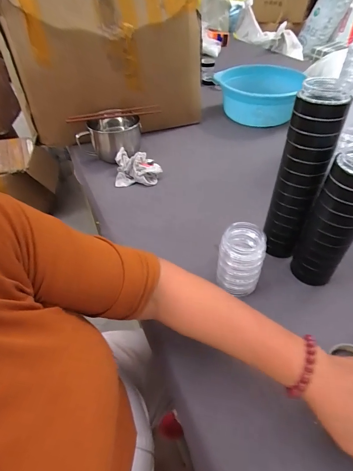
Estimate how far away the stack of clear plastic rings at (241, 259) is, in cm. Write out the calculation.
Edge pixels: (250, 222), (230, 293)
Real size: about 12.0 cm
Size in pixels = sqrt((250 - 230)^2 + (293 - 222)^2) = 74 px
Focal length: about 290 px
Distance = focal length * real size / size in pixels = 290 * 12.0 / 74 = 47.0 cm
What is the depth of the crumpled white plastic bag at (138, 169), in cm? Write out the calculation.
Edge pixels: (117, 170), (162, 170)
Real size: about 11.5 cm
Size in pixels = 162 - 117 = 45 px
Distance = focal length * real size / size in pixels = 290 * 11.5 / 45 = 74.1 cm
